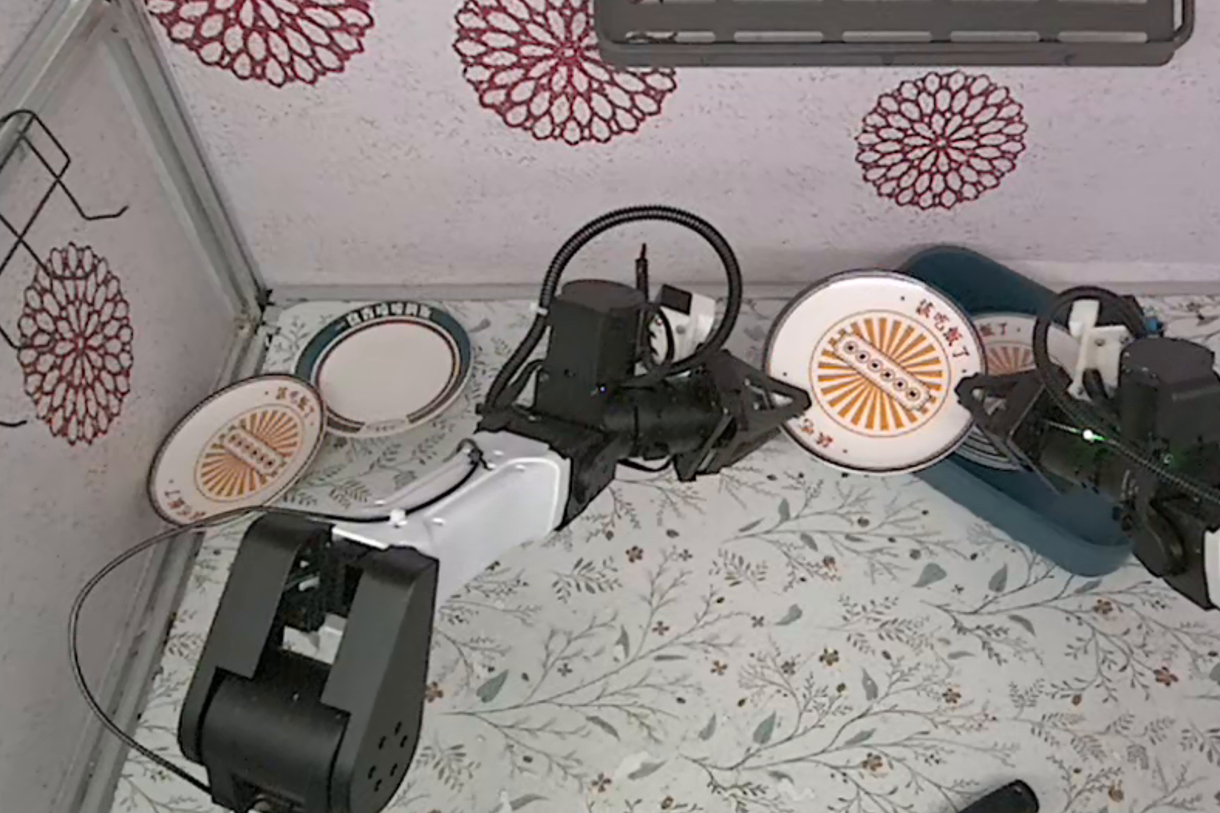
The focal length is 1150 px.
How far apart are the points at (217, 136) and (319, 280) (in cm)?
20.5
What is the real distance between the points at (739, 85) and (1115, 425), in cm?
53.0
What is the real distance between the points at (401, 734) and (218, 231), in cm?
82.4
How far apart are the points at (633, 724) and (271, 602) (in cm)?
45.6
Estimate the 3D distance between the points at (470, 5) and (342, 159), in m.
0.228
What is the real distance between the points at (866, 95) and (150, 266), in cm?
69.9
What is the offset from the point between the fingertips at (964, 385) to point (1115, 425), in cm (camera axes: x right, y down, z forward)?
7.0, 2.9, -15.7
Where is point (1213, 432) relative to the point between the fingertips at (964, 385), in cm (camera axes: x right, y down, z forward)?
11.9, 3.2, -19.4
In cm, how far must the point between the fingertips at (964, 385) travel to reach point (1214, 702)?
33.7
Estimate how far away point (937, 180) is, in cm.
119.5
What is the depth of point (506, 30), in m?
1.049
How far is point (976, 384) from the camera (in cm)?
90.4
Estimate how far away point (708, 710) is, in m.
0.939
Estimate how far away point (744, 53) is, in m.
0.946
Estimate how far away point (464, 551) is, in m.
0.607
